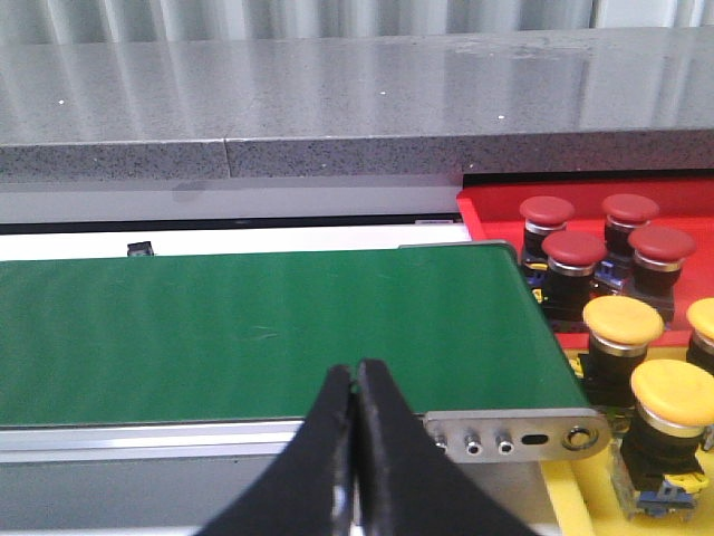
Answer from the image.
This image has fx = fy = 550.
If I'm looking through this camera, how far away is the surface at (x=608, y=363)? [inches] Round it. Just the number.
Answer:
11
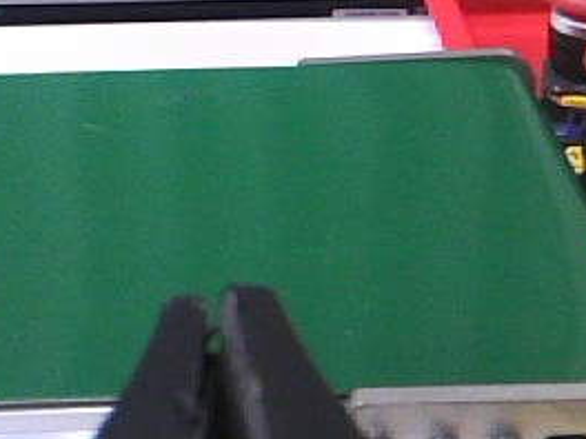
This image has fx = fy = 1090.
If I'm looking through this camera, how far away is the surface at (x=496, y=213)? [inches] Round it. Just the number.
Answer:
12
